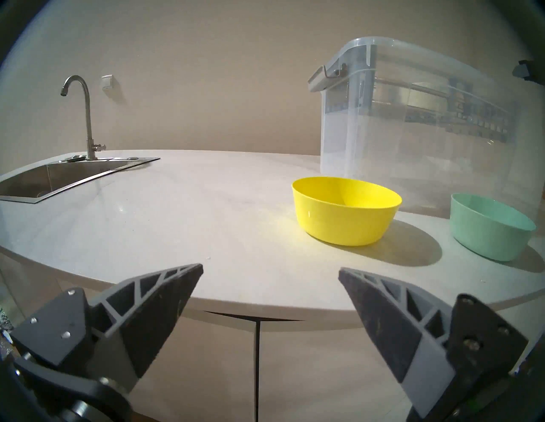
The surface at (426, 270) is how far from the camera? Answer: Approx. 16.9 centimeters.
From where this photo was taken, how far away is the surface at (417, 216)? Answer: Approx. 29.0 centimeters.
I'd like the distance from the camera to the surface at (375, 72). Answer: Approx. 24.4 centimeters.
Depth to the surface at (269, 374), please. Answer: Approx. 13.7 centimeters.
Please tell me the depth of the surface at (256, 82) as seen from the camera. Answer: Approx. 102.5 centimeters.
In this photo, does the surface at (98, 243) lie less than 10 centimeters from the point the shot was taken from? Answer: Nope.
